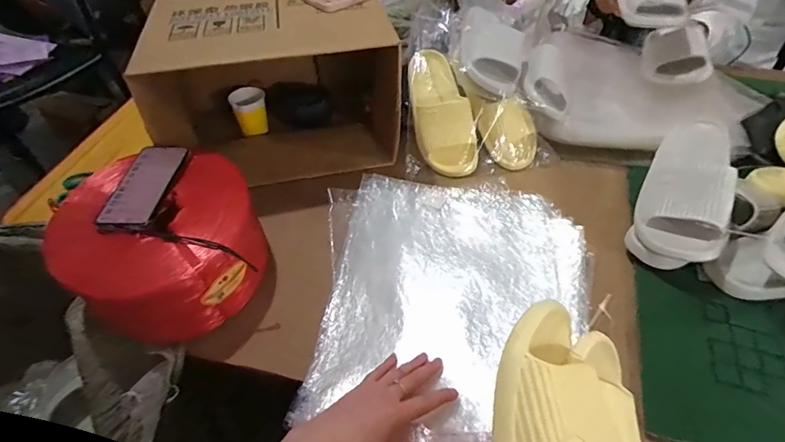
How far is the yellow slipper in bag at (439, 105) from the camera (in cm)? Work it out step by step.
Edge pixels: (432, 49), (452, 177)
Real size across the line of sight ~ 24.6 cm
Apparent size = sqrt((452 - 432)**2 + (177 - 49)**2) = 130 px
Focal length ~ 430 px
Depth = focal length * real size / apparent size = 430 * 24.6 / 130 = 81.4 cm
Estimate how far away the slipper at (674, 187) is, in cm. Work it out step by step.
Edge pixels: (713, 123), (667, 269)
Real size across the line of sight ~ 23.2 cm
Apparent size = sqrt((713 - 667)**2 + (269 - 123)**2) = 153 px
Depth = focal length * real size / apparent size = 430 * 23.2 / 153 = 65.2 cm
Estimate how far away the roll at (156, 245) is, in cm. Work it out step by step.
Edge pixels: (41, 245), (269, 245)
Real size across the line of sight ~ 33.1 cm
Apparent size = 269 - 41 = 228 px
Depth = focal length * real size / apparent size = 430 * 33.1 / 228 = 62.4 cm
